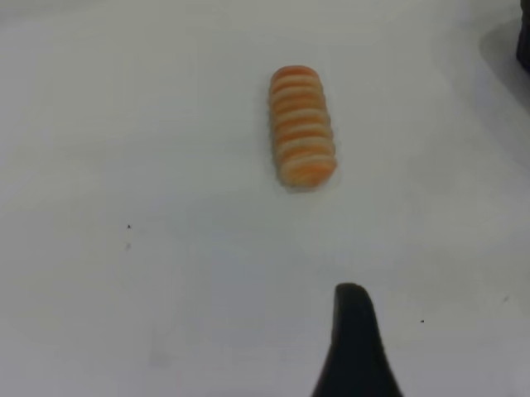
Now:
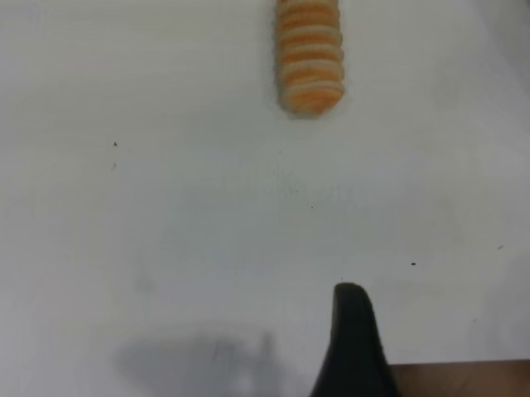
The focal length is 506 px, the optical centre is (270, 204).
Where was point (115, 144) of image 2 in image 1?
[128, 226]
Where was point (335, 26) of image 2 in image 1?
[323, 109]
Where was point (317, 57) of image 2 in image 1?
[309, 135]
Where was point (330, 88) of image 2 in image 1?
[324, 161]
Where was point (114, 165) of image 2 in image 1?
[127, 245]
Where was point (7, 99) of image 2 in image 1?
[27, 193]
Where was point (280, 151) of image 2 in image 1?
[282, 222]
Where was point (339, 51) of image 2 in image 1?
[329, 130]
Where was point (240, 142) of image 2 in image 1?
[244, 216]
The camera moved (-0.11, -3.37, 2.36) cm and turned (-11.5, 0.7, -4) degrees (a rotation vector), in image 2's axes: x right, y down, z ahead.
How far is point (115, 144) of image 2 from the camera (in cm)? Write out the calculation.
In image 1: (128, 226)
Lens distortion: small
Without the rotation = (128, 226) rotated by (11.5, -0.7, 4) degrees = (122, 113)
Parallax in y = 113 - 144 = -31 px
Pixels from centre = 113 - 204 = -91 px
Depth = (focal length * move down - pixels from centre * move ahead) / parallax = (506 * (-3.37) - (-91) * 2.36) / (-31) = (-1705.22 - (-214.76)) / (-31) = -1490.46 / (-31) = 48.1 cm
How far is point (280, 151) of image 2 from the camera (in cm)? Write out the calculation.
In image 1: (282, 222)
Lens distortion: small
Without the rotation = (282, 222) rotated by (11.5, -0.7, 4) degrees = (278, 120)
Parallax in y = 120 - 151 = -31 px
Pixels from centre = 120 - 204 = -84 px
Depth = (focal length * move down - pixels from centre * move ahead) / parallax = (506 * (-3.37) - (-84) * 2.36) / (-31) = (-1705.22 - (-198.24)) / (-31) = -1506.98 / (-31) = 48.6 cm
